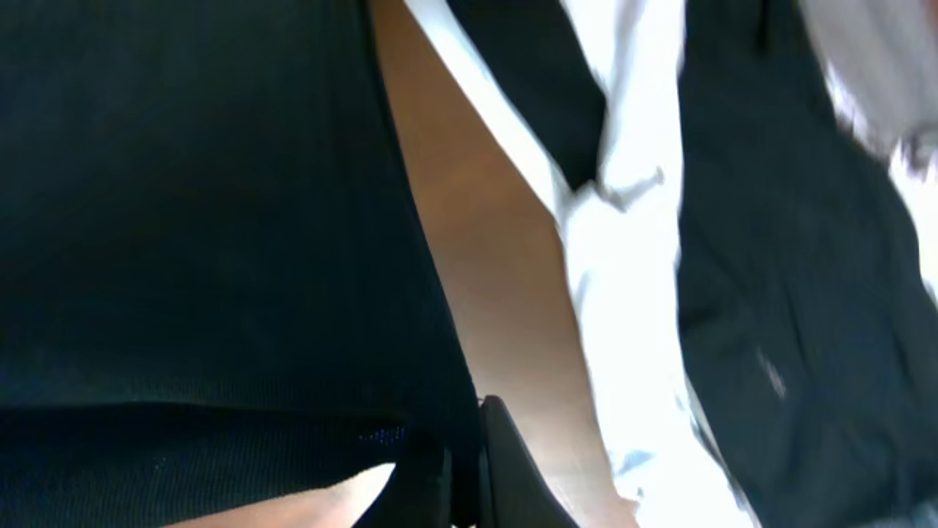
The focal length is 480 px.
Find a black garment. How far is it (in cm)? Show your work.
Pixel: (809, 317)
Edges: (682, 263), (918, 263)
Size in the image = 918 − 682 = 236 px
Actual size ≈ 16.0 cm
Distance from the camera = focal length × actual size / size in the image = 480 × 16.0 / 236 = 32.5 cm
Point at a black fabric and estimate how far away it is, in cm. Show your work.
Pixel: (519, 30)
Edges: (508, 97), (581, 51)
Size in the image = √((581 − 508)² + (97 − 51)²) = 86 px
Actual size ≈ 6.0 cm
Distance from the camera = focal length × actual size / size in the image = 480 × 6.0 / 86 = 33.5 cm
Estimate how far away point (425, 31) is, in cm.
36.0
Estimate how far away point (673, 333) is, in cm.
32.5
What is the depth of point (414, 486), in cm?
6.1
